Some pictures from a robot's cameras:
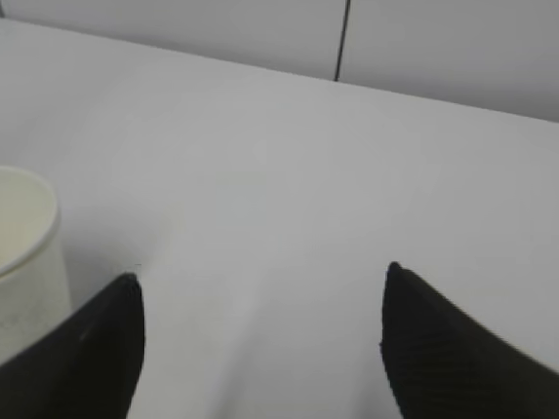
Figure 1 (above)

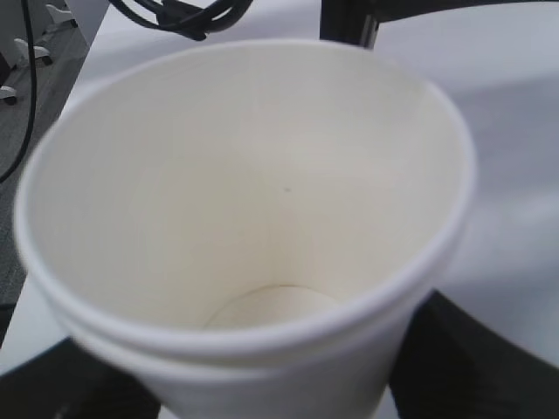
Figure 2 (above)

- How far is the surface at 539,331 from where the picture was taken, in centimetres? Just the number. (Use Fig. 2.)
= 17.2
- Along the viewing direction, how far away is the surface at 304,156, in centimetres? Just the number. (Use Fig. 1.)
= 39.7
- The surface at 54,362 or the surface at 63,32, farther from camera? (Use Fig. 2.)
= surface at 63,32
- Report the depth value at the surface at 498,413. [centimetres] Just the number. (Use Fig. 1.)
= 7.4
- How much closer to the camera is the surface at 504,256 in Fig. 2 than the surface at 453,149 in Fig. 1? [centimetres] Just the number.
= 22.0
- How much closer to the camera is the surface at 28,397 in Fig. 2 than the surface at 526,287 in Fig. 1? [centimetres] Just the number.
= 24.0
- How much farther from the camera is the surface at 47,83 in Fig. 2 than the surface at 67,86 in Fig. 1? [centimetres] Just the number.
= 133.8
